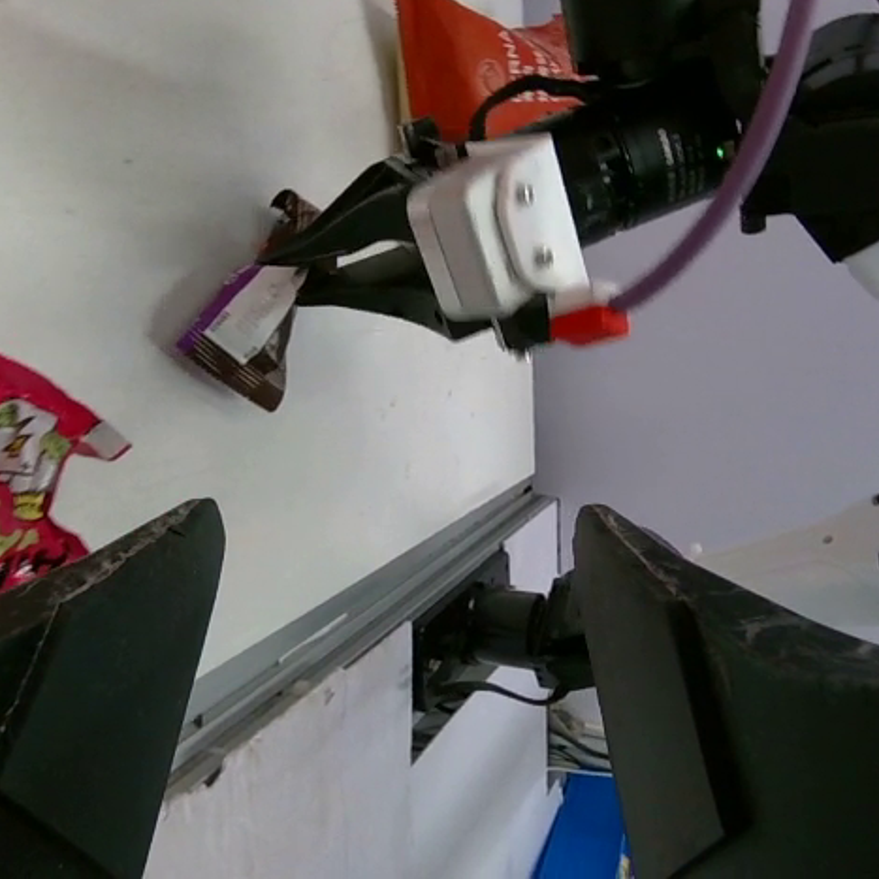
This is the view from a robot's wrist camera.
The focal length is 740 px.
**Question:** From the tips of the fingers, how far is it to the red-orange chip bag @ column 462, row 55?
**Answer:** 40.0 cm

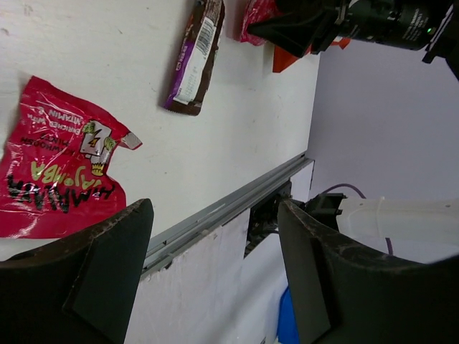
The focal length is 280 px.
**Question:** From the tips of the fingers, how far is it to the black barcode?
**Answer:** 19.5 cm

